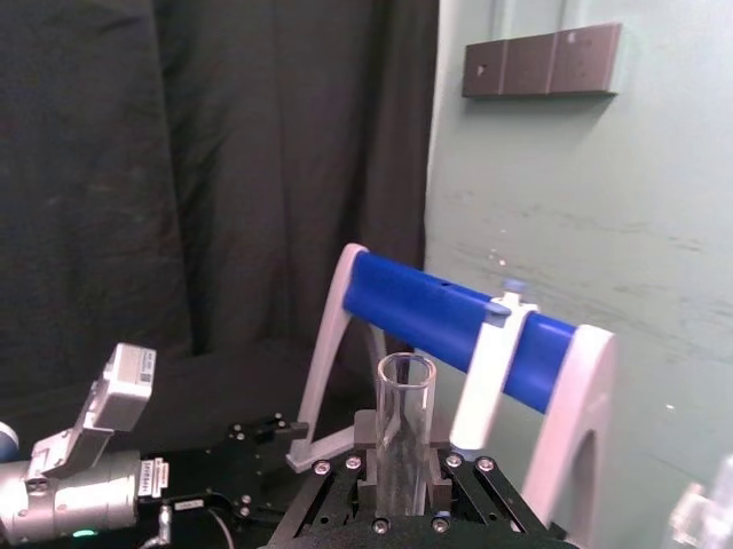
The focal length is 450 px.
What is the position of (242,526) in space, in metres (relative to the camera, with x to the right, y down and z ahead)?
(-0.103, 0.211, 0.374)

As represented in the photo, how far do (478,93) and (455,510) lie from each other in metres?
0.79

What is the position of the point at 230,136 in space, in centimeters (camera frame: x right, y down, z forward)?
(-22.2, -22.9, 74.2)

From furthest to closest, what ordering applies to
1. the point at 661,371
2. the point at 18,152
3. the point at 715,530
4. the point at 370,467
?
the point at 661,371 → the point at 18,152 → the point at 715,530 → the point at 370,467

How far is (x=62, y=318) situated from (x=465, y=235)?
2.356 feet

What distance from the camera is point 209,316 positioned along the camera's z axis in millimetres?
832

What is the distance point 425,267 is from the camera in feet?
3.37

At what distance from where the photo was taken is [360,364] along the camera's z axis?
102.4 centimetres

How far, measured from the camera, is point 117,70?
0.61 meters

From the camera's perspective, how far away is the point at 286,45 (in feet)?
2.41

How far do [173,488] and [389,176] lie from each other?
27.20 inches

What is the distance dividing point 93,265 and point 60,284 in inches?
2.00

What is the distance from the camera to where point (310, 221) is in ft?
2.85

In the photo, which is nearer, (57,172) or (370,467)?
(370,467)

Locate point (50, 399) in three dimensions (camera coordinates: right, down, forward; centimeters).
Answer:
(-47.3, 18.8, 67.1)

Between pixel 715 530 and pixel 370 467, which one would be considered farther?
pixel 715 530

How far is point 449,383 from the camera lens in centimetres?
103.2

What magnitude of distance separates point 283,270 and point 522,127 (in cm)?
50.5

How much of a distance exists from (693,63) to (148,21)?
72.2 centimetres

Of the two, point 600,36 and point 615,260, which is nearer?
point 600,36

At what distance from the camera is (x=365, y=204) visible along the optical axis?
2.996 ft

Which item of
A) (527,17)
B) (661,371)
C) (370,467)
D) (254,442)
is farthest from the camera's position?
(527,17)

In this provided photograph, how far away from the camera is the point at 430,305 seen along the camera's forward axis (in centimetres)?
43.3
